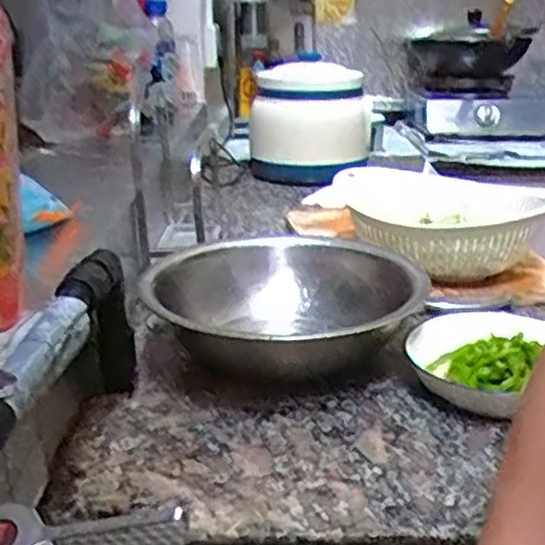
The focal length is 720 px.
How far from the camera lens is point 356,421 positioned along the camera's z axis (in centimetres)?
60.4

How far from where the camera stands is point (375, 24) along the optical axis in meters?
1.990

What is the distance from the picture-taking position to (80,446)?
1.874 ft

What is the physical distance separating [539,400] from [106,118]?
894mm

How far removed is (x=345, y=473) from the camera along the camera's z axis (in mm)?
535

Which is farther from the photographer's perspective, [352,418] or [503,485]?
[352,418]

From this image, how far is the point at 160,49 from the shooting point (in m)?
1.190

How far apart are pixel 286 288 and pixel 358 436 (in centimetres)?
24.9

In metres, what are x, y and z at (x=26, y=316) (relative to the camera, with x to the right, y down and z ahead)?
(-0.174, 0.032, 0.514)

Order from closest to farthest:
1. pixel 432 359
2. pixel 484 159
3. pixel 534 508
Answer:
pixel 534 508 < pixel 432 359 < pixel 484 159

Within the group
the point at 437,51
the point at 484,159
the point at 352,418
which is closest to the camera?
the point at 352,418

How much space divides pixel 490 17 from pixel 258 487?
5.143 feet

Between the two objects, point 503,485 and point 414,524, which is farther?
point 414,524

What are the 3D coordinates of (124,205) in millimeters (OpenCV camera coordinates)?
(-162, -73, 796)

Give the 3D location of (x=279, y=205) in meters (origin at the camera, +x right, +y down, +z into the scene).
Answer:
(0.012, -0.116, 1.257)

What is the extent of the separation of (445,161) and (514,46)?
35.5cm

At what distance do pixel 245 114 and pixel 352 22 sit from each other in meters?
0.403

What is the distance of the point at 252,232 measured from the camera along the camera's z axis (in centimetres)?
115.9

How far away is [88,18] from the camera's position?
40.21 inches

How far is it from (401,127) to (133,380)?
146.6 cm

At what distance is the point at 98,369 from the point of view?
0.659 m

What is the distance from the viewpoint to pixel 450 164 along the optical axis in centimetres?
162.7

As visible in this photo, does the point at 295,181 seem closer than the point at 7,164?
No
